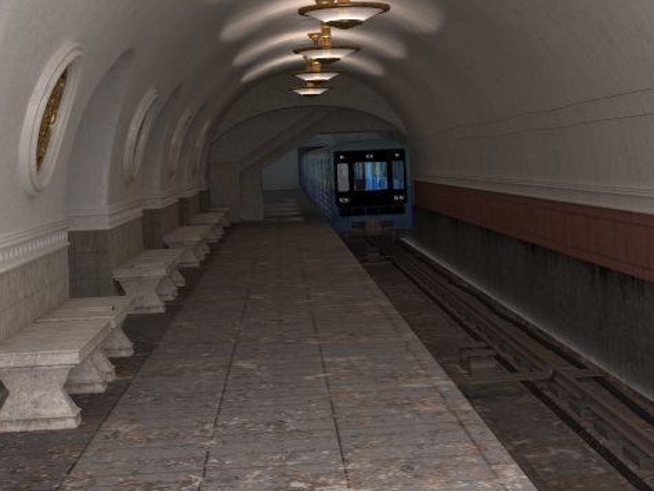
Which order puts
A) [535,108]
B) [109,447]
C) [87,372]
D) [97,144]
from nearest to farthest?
[109,447]
[87,372]
[97,144]
[535,108]

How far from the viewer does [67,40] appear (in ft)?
30.1

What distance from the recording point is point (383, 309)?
13413 millimetres

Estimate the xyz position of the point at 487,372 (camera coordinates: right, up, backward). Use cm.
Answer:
(197, -155, -1518)

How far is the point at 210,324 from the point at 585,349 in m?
5.24

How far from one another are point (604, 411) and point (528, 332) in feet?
19.3

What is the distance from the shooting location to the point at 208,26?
1580 cm

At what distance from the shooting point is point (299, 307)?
45.6 ft

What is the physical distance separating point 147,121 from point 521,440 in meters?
6.66

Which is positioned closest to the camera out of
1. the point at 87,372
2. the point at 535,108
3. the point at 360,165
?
the point at 87,372

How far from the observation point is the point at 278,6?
57.8ft

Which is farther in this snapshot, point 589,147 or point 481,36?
point 481,36

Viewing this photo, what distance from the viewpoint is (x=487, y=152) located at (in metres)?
21.1

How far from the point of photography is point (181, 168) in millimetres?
25753

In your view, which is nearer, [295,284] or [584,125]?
[584,125]

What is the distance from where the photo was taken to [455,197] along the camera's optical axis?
25605mm

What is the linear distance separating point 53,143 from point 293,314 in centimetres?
421

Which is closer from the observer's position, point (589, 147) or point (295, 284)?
point (589, 147)

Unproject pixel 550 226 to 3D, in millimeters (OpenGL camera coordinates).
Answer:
(3045, 264, -16644)

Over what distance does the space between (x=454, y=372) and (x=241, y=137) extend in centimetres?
1838

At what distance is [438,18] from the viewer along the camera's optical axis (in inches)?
675

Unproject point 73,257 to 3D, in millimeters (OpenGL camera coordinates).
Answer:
(-2833, -132, -13861)

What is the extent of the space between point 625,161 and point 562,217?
3.27 metres
